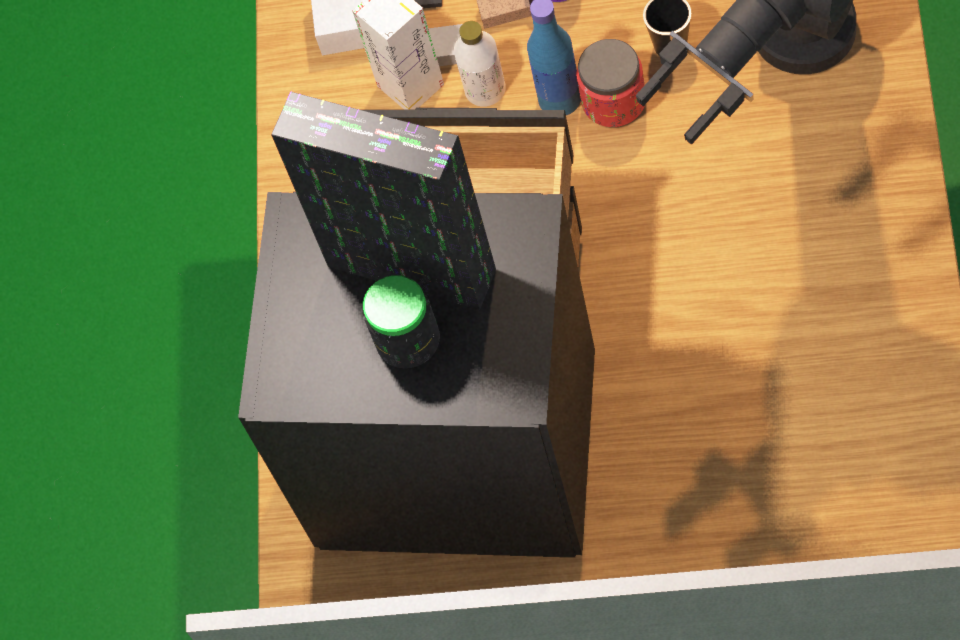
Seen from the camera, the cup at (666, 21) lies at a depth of 3.19 m.
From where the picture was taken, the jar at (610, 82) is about 3.08 m away.
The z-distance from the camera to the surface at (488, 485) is 2.70 m.
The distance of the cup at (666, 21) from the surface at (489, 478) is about 0.82 m.
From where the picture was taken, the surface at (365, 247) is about 2.55 m away.
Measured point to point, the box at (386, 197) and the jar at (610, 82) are 0.75 m apart.
